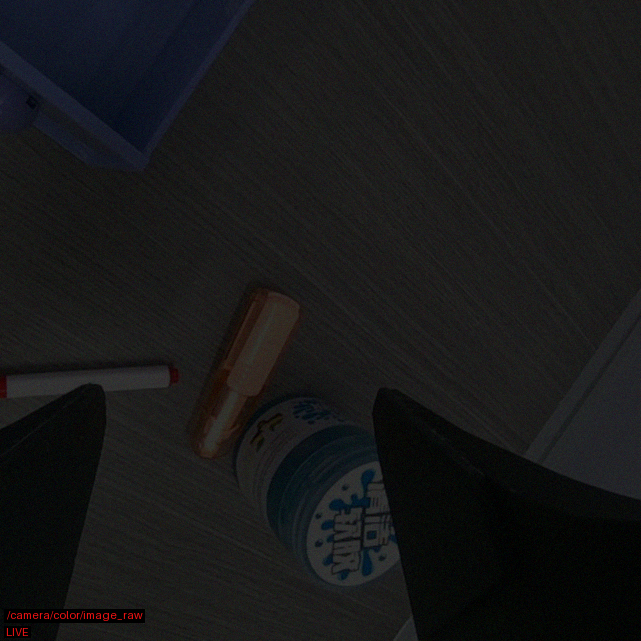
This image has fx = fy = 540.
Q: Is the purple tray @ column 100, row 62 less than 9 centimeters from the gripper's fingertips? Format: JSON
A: {"value": false}
